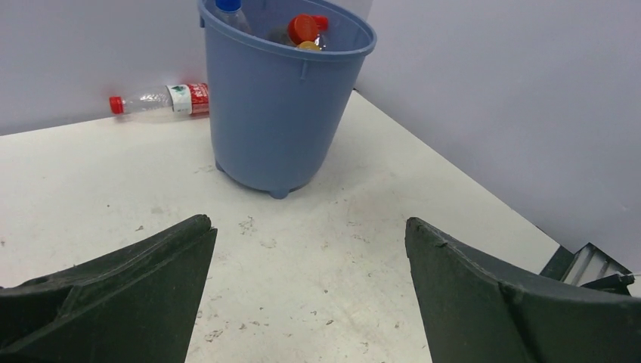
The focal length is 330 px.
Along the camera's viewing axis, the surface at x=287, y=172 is 53cm out.
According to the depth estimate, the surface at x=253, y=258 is 48cm from the camera.
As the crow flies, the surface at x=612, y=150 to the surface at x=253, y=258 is 66cm.
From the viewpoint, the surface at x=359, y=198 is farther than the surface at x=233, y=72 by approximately 22cm.
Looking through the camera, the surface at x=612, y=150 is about 59cm away.
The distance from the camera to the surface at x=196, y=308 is 13cm.
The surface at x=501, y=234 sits 64cm from the camera.
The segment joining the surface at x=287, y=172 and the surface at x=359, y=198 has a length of 16cm.
